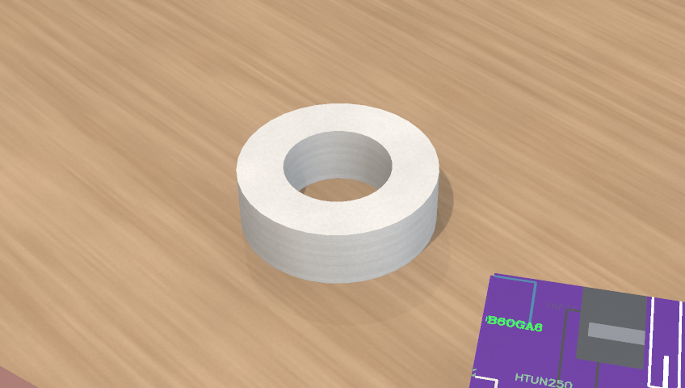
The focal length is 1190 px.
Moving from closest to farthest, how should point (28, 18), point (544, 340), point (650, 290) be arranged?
1. point (544, 340)
2. point (650, 290)
3. point (28, 18)

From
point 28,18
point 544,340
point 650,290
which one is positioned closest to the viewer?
point 544,340

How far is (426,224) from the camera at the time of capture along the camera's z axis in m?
0.34

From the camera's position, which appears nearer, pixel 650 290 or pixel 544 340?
pixel 544 340

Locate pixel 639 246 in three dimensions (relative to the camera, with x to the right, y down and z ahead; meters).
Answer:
(0.087, 0.015, 0.349)

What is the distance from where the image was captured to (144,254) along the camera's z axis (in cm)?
34.9

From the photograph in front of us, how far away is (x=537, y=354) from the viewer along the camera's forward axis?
11.24 inches

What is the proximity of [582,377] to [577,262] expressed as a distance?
0.07 meters

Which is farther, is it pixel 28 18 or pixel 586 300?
pixel 28 18

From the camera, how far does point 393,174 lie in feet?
1.13

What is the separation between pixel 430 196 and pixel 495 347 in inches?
2.53

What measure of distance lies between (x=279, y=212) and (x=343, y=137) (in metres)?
0.04

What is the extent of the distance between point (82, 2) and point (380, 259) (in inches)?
7.16

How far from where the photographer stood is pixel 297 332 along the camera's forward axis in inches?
12.83

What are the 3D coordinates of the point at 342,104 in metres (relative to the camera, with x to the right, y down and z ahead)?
(0.000, -0.028, 0.371)

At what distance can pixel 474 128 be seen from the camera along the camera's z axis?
1.284ft

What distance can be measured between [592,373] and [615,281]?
0.209ft

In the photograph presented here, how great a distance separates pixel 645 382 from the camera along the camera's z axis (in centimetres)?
27.9

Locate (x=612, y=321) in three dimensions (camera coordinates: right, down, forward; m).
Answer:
(0.066, 0.031, 0.293)

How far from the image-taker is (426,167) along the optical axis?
34.8 cm

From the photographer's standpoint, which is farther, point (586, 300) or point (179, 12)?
point (179, 12)

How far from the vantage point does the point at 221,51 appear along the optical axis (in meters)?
0.43

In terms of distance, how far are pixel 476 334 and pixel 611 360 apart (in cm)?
4.9
